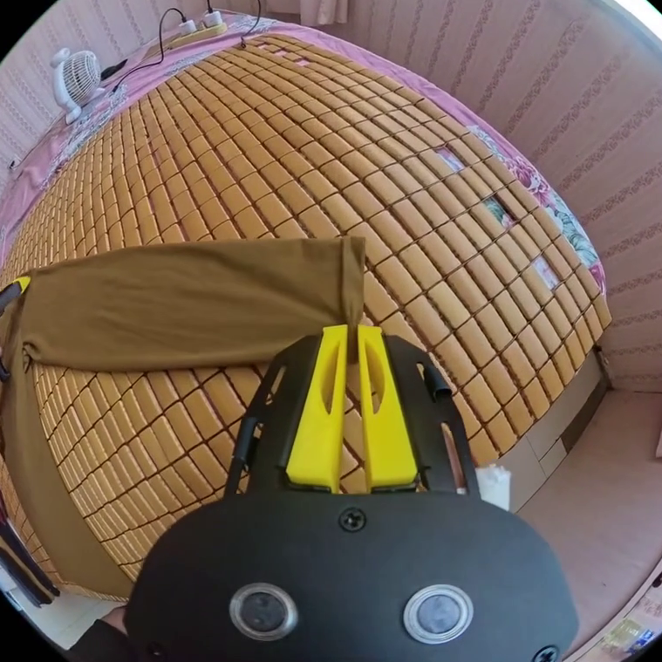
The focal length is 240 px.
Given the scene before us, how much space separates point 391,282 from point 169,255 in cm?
26.5

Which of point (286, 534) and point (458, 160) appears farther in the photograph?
point (458, 160)

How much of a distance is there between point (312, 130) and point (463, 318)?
1.120 ft

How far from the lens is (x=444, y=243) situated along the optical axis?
258 millimetres

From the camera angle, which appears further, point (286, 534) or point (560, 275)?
point (560, 275)

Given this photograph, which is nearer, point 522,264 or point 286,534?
point 286,534

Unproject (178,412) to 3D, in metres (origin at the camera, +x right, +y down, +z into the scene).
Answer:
(-0.178, 0.094, 0.247)

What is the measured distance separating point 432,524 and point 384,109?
49.0cm

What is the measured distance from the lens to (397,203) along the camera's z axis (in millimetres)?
271

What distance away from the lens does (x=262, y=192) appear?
11.07 inches

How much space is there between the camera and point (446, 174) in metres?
0.271

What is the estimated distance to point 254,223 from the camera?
10.92 inches

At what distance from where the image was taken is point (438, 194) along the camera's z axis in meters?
0.268

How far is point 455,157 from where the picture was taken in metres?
0.272

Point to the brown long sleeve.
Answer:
(187, 302)

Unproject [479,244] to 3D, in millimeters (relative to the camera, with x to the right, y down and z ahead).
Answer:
(181, -107, 255)

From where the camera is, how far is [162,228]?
0.281 metres

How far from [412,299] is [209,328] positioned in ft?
0.732
